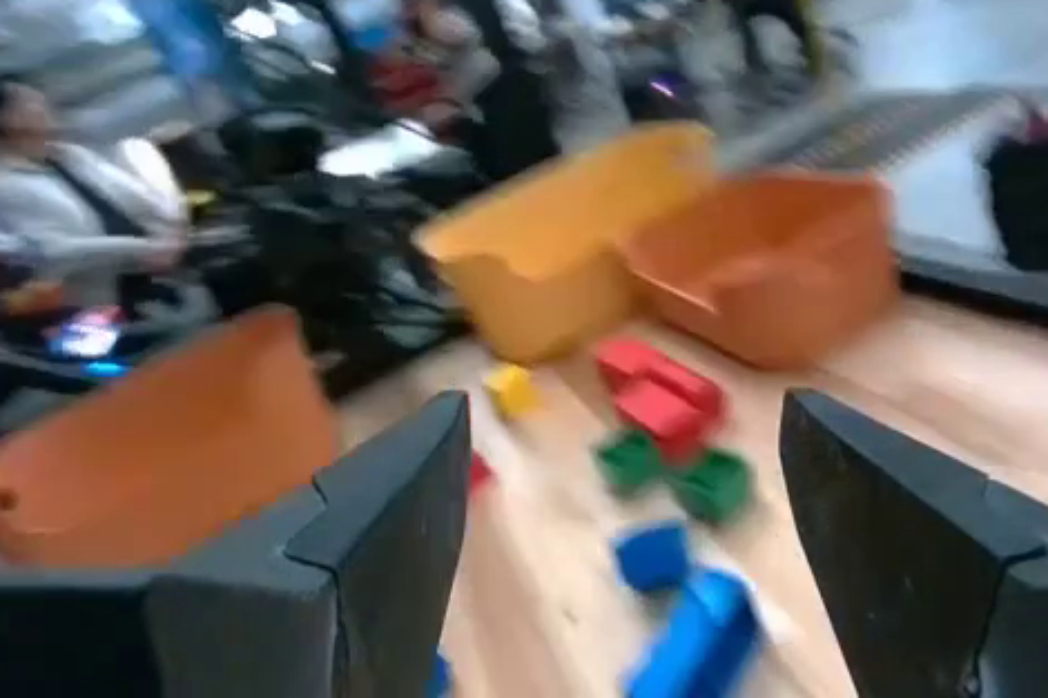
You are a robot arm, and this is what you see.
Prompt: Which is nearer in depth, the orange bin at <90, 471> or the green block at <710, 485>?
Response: green block

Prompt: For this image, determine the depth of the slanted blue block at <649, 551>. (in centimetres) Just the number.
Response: 33.3

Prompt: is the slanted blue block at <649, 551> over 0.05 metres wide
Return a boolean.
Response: false

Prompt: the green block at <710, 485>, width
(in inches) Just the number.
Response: 1.5

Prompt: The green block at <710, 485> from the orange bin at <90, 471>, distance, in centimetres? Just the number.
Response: 61.2

